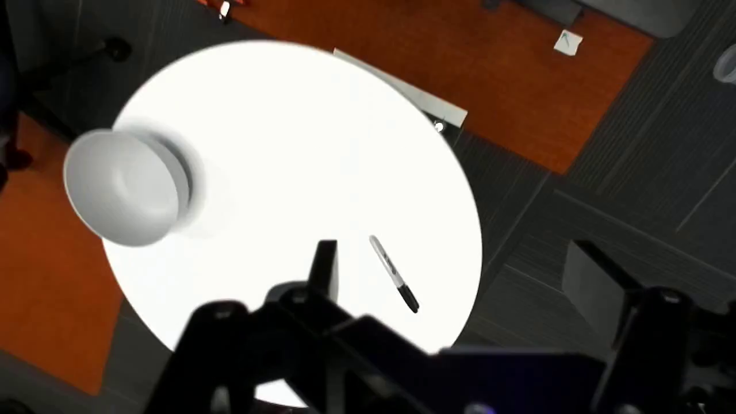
sensor-to-point at 493,199 distance ... 1.4 m
the point at 103,76 vs the point at 295,279 closest ... The point at 295,279
the point at 92,54 camera distance ... 1.3 m
closest to lens, the point at 60,50 or the point at 219,130 ... The point at 219,130
